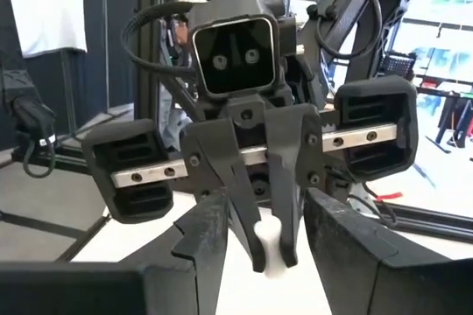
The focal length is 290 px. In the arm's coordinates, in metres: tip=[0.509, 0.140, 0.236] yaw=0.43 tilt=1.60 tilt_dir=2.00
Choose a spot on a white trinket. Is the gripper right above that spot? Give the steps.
White trinket: at (268, 236)
Going straight down, the gripper lands at: (270, 221)
Offset right in the image ≈ -0.002 m
Offset up in the image ≈ -0.006 m
Image right, in the arm's axes = (cos(yaw), sin(yaw)) = (cos(0.43), sin(0.43)) = (0.909, 0.417)
Image up, in the arm's axes = (-sin(yaw), cos(yaw)) = (-0.417, 0.909)
Move = offset right × image right + offset up × image up = -0.002 × (0.909, 0.417) + (-0.006) × (-0.417, 0.909) = (0.001, -0.006) m
New position = tip + move = (0.509, 0.140) + (0.001, -0.006) = (0.510, 0.134) m
Distance to move = √(0.001² + (-0.006)²) = 0.006 m
Lined up (within 0.02 m)? 0.006 < 0.02, so yes
